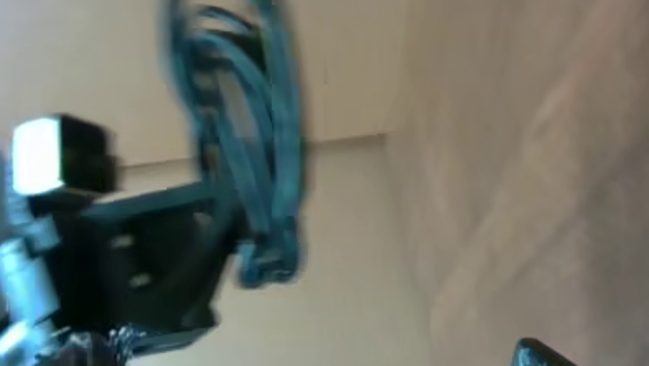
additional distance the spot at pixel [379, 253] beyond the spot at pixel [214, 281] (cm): 83
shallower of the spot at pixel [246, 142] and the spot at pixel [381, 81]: spot at pixel [246, 142]
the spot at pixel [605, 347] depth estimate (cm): 34
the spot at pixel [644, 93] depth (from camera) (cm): 26
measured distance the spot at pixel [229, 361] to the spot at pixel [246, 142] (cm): 87
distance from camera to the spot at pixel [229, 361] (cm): 101
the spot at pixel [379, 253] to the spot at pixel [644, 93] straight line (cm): 85
